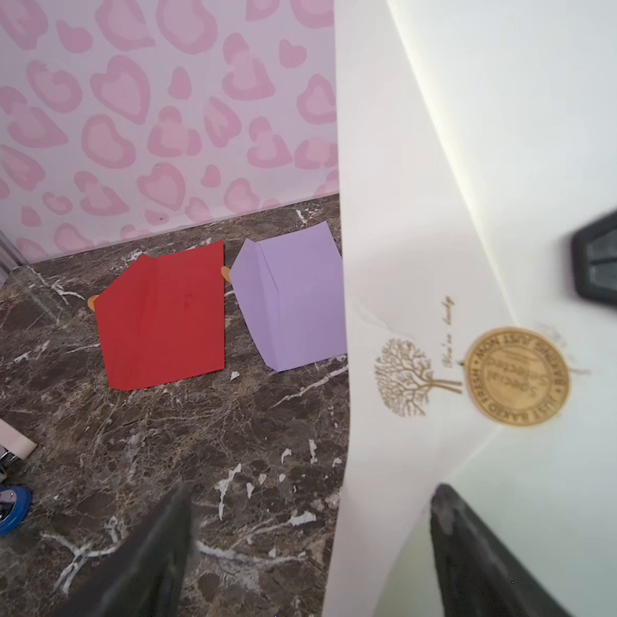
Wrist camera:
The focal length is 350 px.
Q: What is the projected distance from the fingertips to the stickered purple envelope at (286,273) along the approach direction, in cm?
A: 36
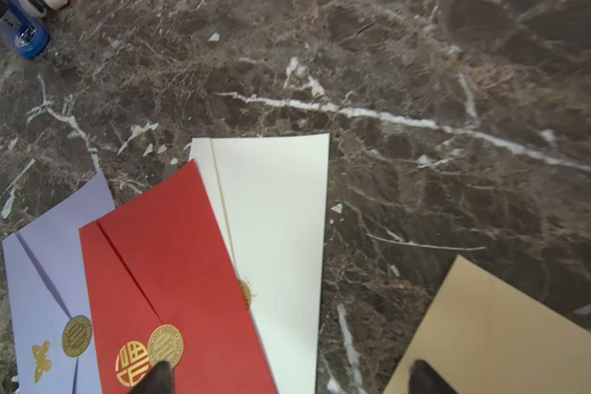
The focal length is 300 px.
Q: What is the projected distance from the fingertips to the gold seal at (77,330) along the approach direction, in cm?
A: 10
